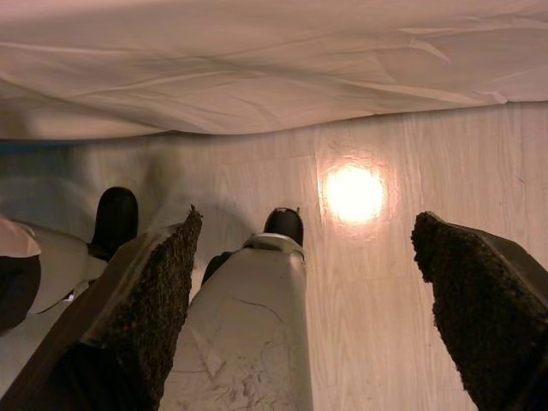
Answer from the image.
Operator: Is the wooden floor at (411, 283) in front of pixel (182, 81), as seen from the camera?
Robot: no
Operator: What's the z-distance of pixel (222, 342) from the camera?
Robot: Estimated at 0.135 m.
Operator: Which is closer: pixel (323, 256), pixel (232, 357)?
Robot: Going with pixel (232, 357).
Operator: Estimate depth: pixel (276, 123).
Robot: It's about 0.396 m away.
